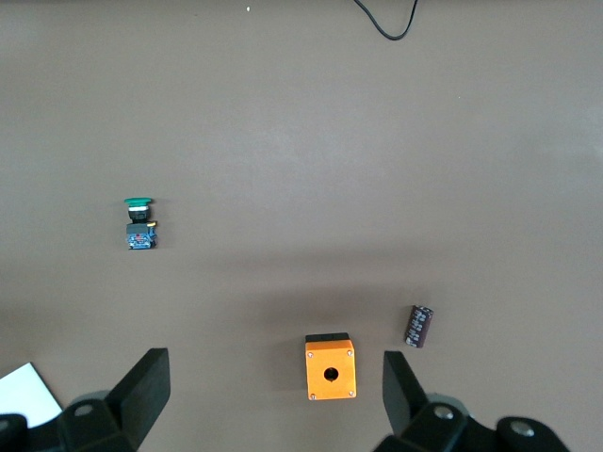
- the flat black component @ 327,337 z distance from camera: 23.2 in
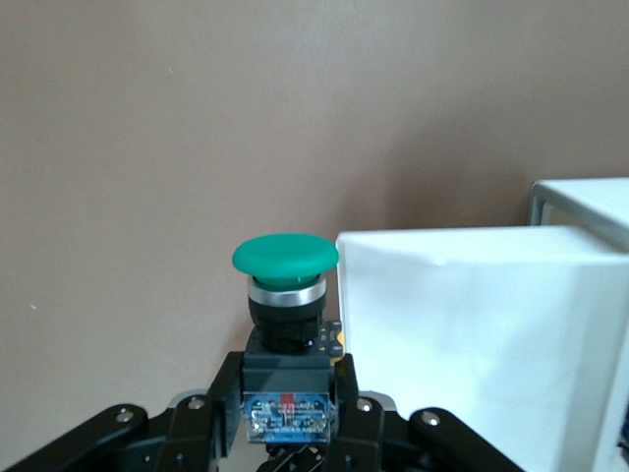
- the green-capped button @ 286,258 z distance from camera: 5.1 in
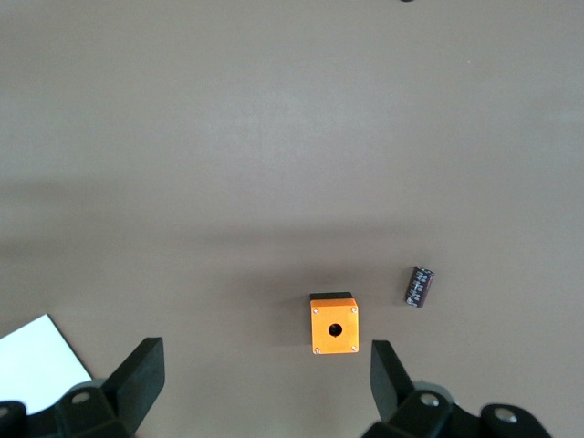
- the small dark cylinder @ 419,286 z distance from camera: 22.6 in
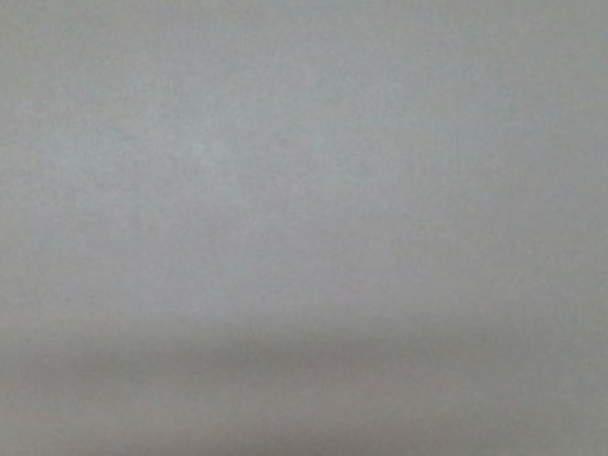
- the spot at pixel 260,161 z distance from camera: 22.0 in
